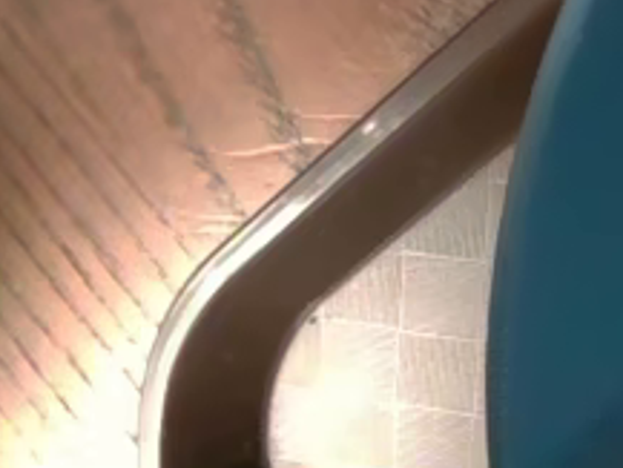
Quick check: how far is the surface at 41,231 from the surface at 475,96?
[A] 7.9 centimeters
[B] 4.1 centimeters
[A] 7.9 centimeters
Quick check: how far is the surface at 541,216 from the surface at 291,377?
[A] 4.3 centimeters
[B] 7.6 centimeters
[B] 7.6 centimeters
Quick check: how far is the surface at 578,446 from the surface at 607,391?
0.7 centimeters
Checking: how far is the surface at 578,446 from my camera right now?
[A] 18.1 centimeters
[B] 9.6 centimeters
[B] 9.6 centimeters
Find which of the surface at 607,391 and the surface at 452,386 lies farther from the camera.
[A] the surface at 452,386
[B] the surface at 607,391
[A] the surface at 452,386
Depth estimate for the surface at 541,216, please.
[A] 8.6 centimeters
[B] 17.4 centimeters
[A] 8.6 centimeters
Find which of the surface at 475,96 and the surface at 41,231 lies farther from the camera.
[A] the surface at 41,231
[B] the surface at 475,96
[A] the surface at 41,231
